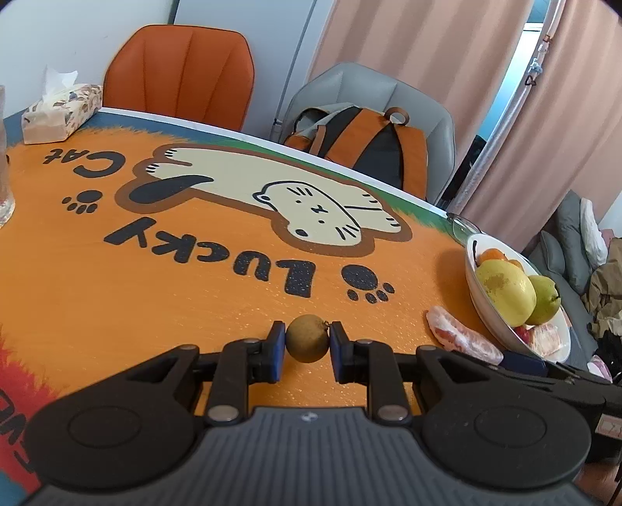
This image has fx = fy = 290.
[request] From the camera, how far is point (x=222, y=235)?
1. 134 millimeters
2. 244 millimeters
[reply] 2. 244 millimeters
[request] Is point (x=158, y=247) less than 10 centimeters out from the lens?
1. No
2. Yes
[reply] 1. No
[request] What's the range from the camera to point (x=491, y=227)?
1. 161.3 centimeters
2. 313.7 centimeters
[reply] 1. 161.3 centimeters
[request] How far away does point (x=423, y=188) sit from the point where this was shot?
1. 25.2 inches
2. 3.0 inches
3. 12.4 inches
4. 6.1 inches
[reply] 1. 25.2 inches
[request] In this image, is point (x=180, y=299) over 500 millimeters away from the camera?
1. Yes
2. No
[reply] 2. No
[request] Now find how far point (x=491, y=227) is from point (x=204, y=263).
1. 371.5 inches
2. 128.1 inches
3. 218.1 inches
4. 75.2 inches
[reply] 4. 75.2 inches
